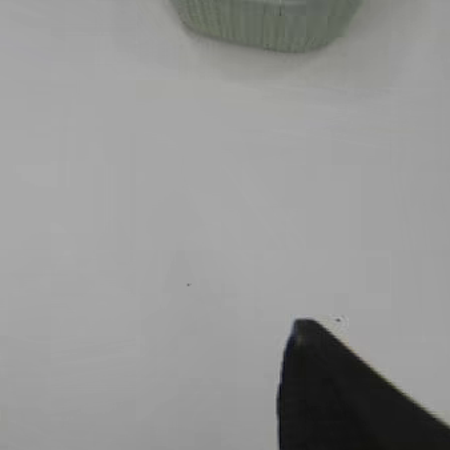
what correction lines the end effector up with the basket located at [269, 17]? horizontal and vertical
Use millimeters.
The sideways and vertical offset from the gripper's axis to the basket is 98 millimetres right and 5 millimetres up.

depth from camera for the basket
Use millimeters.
The basket has a depth from the camera of 439 millimetres.

